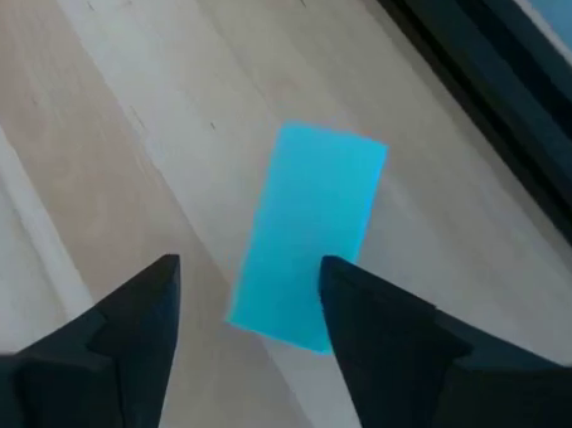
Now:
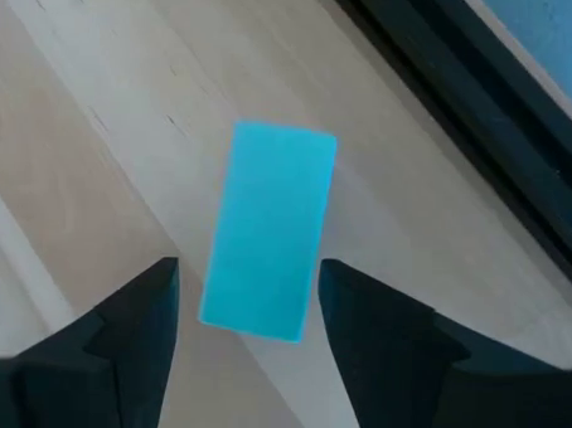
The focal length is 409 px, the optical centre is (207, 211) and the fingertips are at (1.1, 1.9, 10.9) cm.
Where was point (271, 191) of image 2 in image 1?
[312, 197]
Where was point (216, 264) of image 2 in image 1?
[247, 267]
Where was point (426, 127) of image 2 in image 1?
[472, 140]
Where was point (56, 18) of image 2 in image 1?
[104, 20]
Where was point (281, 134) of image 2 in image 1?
[328, 140]
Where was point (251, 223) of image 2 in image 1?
[289, 228]
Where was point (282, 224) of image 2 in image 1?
[321, 231]
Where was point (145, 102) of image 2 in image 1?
[187, 105]
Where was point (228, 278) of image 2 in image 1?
[258, 281]
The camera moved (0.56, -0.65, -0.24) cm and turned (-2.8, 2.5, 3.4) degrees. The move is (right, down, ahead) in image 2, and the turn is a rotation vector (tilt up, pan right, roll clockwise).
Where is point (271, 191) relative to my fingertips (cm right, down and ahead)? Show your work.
In image 1: (312, 197)
Lens distortion: small
Without the rotation = (312, 197) rotated by (2.8, -2.5, -3.4) degrees = (292, 172)
Shift in x = 292 - 271 = 21 px
Pixels from centre = 292 - 207 = 85 px
Depth = (focal length * move right - pixels from centre * move ahead) / shift = (409 * 0.56 - 85 * (-0.24)) / 21 = (229.04 - (-20.4)) / 21 = 249.44 / 21 = 11.9 cm
Right of the camera = (x - centre x) * depth / focal length = (271 - 207) * 11.9 / 409 = 1.9 cm
Down from the camera = (y - centre y) * depth / focal length = (191 - 211) * 11.9 / 409 = -0.6 cm
From the fingertips = (right, down, depth) - fingertips = (1.9, -0.6, 11.9) - (1.1, 1.9, 10.9) = (0.8, -2.5, 1.0) cm
Would the fingertips close on that exact spot? no
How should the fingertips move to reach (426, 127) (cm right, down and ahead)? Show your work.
In image 1: (472, 140)
Lens distortion: small
Without the rotation = (472, 140) rotated by (2.8, -2.5, -3.4) degrees = (445, 107)
Shift in y = 107 - 127 = -20 px
Pixels from centre = 107 - 211 = -104 px
Depth = (focal length * move down - pixels from centre * move ahead) / shift = (409 * (-0.65) - (-104) * (-0.24)) / (-20) = (-265.85 - 24.96) / (-20) = -290.81 / (-20) = 14.5 cm
Right of the camera = (x - centre x) * depth / focal length = (426 - 207) * 14.5 / 409 = 7.8 cm
Down from the camera = (y - centre y) * depth / focal length = (127 - 211) * 14.5 / 409 = -3.0 cm
From the fingertips = (right, down, depth) - fingertips = (7.8, -3.0, 14.5) - (1.1, 1.9, 10.9) = (6.7, -4.9, 3.6) cm
Would the fingertips close on that exact spot? no
